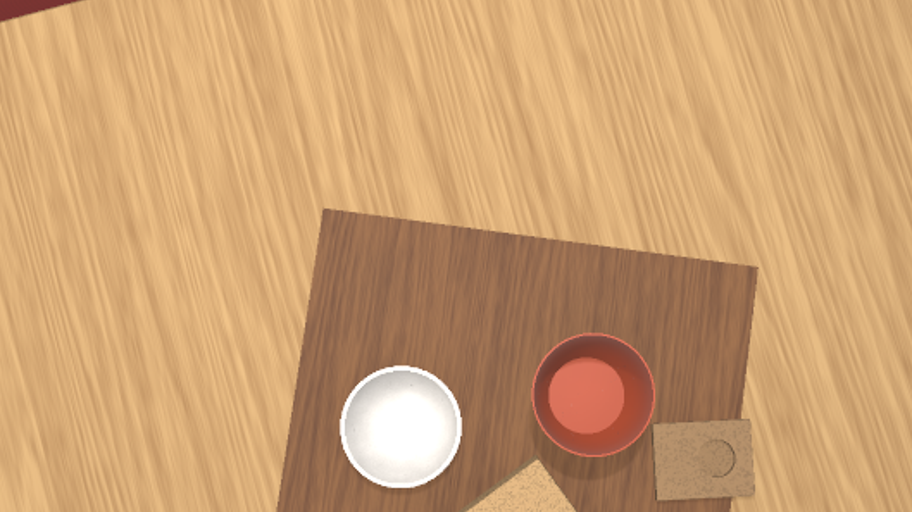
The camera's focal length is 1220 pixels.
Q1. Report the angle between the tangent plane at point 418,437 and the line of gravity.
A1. Approximately 90 deg

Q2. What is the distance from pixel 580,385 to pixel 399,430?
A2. Approximately 13.9 cm

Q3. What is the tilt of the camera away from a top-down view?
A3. Approximately 7 deg

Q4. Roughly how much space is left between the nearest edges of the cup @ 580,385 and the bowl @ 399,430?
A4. Approximately 5.6 cm

